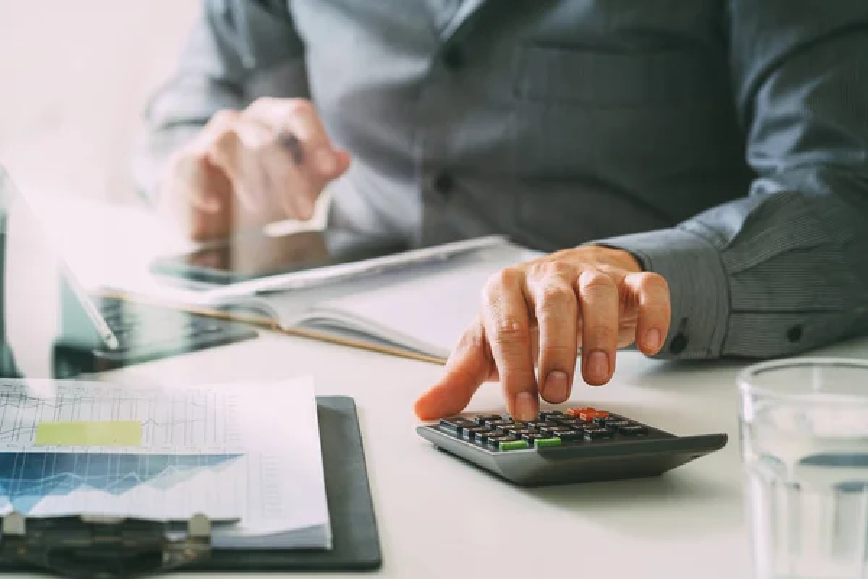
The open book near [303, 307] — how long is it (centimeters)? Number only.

28.3

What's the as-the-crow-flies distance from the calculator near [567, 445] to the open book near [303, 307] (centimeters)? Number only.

34.1

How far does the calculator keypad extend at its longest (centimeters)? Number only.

10.1

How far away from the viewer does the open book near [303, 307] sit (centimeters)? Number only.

111.5

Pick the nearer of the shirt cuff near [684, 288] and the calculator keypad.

calculator keypad

